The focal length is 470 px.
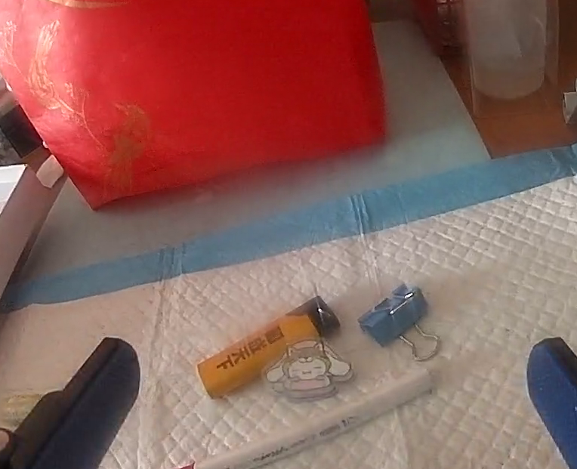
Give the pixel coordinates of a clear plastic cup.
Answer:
(504,3)

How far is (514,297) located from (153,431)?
20.4cm

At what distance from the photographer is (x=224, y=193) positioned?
0.35 metres

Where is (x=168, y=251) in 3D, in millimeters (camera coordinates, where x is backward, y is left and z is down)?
(-326, 86, 13)

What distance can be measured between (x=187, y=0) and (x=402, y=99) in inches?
7.99

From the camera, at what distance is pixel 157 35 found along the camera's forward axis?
0.785 feet

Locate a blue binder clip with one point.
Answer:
(394, 315)

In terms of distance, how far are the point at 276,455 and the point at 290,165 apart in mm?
213

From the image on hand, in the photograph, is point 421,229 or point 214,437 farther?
point 421,229

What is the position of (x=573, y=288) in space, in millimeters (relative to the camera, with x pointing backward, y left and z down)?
(-205, -144, 30)

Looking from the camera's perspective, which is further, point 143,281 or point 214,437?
point 143,281

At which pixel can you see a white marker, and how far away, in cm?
(285, 441), 20.1 cm

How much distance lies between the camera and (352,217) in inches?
11.43

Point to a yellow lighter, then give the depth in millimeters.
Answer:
(263, 358), 228 millimeters

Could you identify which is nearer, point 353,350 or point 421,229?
point 353,350

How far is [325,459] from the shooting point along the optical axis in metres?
0.20

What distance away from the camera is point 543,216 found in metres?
0.24

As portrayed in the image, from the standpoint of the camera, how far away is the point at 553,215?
238 mm

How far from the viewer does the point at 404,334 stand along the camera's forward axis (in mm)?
225

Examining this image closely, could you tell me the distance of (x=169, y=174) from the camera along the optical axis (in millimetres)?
327

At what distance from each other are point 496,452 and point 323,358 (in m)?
0.09
